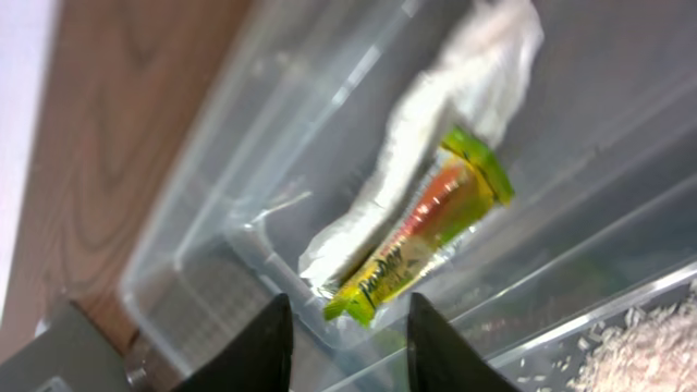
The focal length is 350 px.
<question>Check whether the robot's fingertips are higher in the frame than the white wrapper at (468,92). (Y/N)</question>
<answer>N</answer>
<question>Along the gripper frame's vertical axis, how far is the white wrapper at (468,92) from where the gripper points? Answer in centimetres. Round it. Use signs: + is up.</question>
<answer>5</answer>
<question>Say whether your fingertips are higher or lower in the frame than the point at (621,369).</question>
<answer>higher</answer>
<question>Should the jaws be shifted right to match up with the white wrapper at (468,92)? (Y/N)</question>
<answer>Y</answer>
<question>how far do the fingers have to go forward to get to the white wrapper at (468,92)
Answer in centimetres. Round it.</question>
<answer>10</answer>
